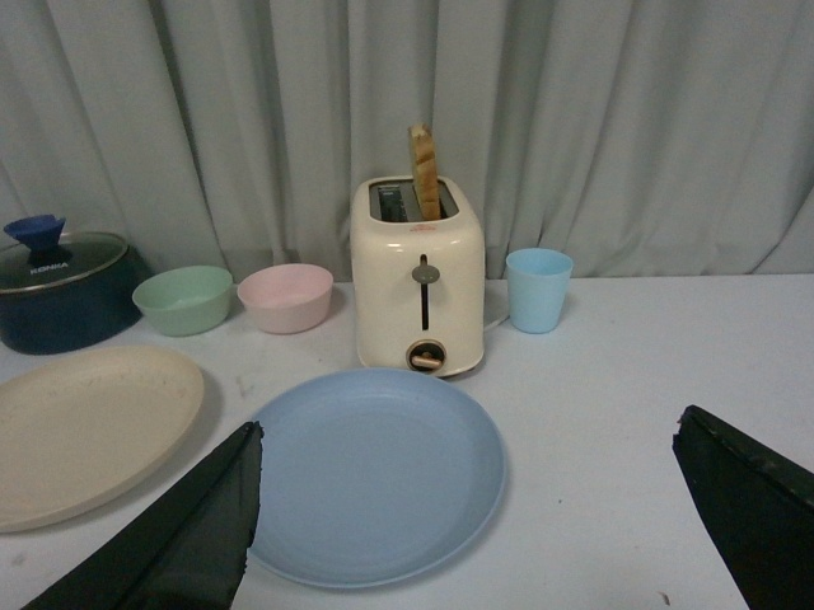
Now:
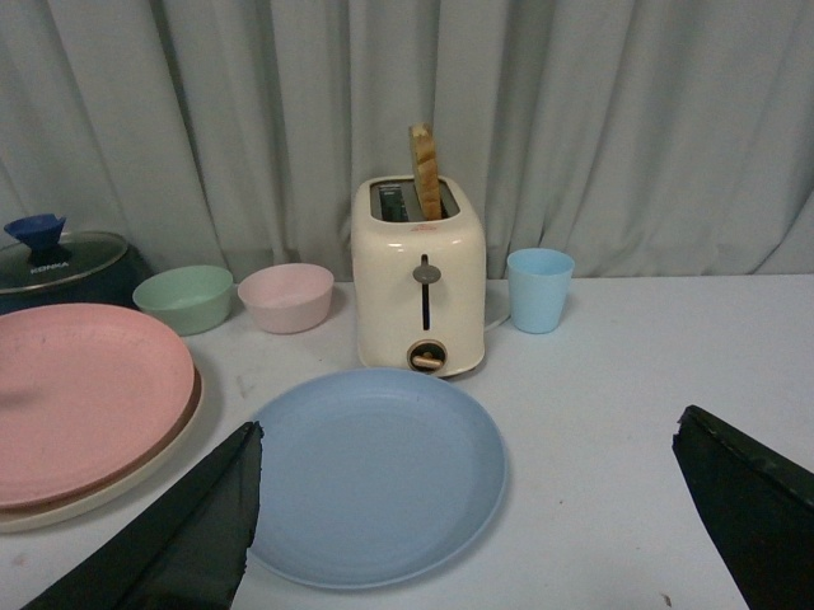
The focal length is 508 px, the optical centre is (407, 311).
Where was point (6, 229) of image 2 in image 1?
[6, 230]
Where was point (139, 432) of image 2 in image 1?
[139, 433]
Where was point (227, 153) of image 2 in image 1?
[226, 153]
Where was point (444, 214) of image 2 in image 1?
[443, 214]
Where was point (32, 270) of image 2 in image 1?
[32, 270]
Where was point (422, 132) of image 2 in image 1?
[421, 133]
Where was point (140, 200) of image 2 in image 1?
[140, 200]
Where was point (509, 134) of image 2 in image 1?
[508, 134]
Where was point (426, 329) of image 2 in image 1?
[425, 329]
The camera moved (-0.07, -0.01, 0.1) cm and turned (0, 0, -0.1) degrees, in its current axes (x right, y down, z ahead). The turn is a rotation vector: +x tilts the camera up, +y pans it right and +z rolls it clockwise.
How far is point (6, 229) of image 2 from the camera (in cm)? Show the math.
In image 1: (6, 230)
Lens distortion: small
Without the rotation = (6, 230) rotated by (0, 0, 0.1) degrees = (6, 229)
Shift in x = 6 - 6 = 0 px, too small to triangulate
Depth by eye ≈ 58.9 cm
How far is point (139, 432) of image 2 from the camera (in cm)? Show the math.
In image 1: (139, 433)
Lens distortion: small
Without the rotation = (139, 433) rotated by (0, 0, 0.1) degrees = (139, 433)
Shift in y = 433 - 432 = 1 px, too small to triangulate
Depth by eye ≈ 46.7 cm
